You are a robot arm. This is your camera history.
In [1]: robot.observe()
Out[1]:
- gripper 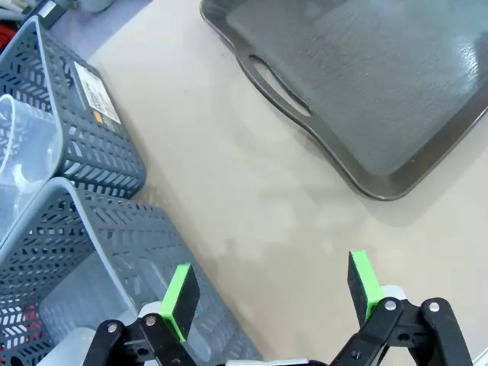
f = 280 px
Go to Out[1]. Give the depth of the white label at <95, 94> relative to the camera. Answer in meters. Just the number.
0.258

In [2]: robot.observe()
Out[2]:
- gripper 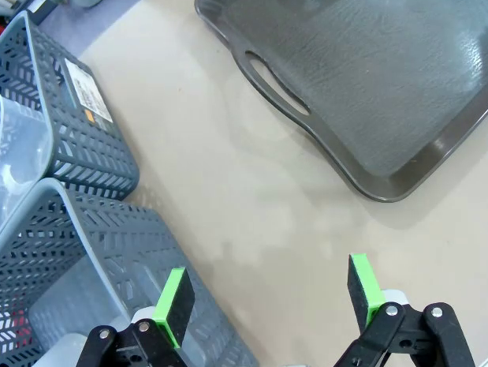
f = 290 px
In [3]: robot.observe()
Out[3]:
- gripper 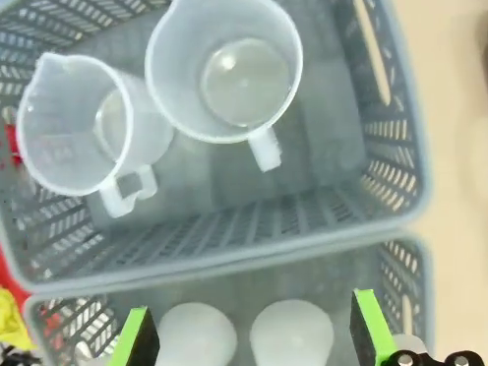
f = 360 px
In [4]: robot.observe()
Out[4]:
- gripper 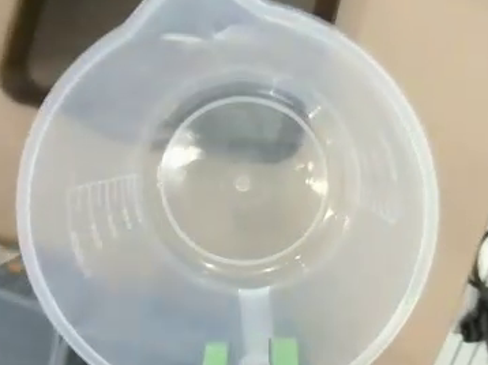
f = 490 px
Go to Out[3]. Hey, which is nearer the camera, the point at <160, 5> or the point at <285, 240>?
point at <285, 240>

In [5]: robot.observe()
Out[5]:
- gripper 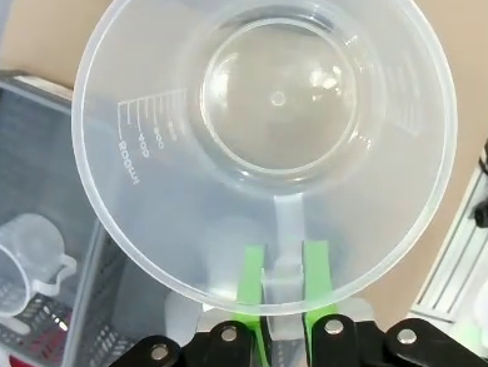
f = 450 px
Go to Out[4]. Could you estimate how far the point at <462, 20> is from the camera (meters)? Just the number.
0.455

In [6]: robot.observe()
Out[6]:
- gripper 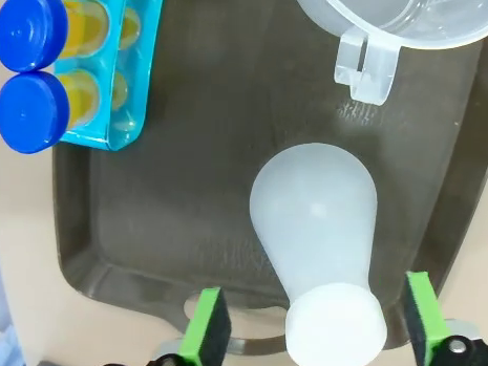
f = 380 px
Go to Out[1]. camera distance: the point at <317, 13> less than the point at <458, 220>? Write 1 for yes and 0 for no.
0

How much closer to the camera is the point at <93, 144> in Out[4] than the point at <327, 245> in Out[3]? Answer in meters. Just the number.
0.071

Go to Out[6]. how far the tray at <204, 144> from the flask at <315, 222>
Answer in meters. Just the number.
0.108

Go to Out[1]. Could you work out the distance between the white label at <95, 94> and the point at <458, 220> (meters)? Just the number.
0.389

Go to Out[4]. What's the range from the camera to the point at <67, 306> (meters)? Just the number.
0.117

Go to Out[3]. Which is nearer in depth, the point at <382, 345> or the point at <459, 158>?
point at <382, 345>

